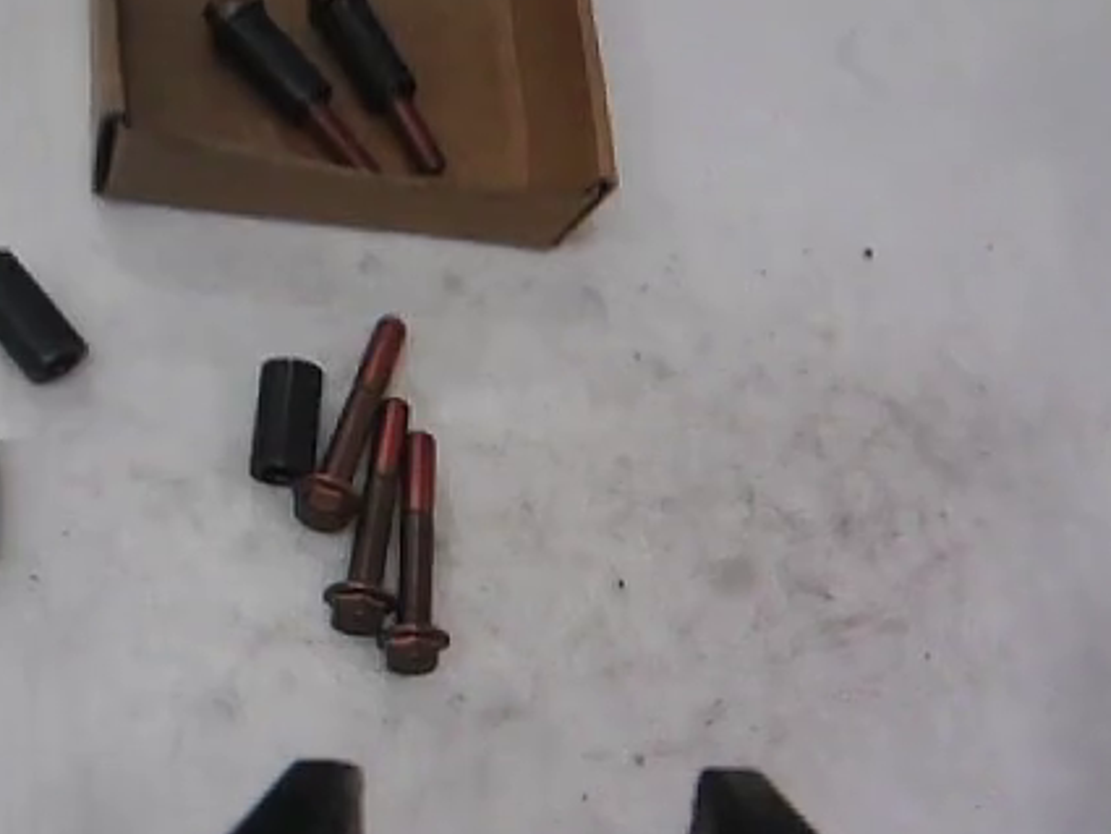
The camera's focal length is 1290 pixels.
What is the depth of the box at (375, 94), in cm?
39.2
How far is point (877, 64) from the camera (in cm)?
52.8
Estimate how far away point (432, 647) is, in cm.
35.2
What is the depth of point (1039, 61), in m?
0.569
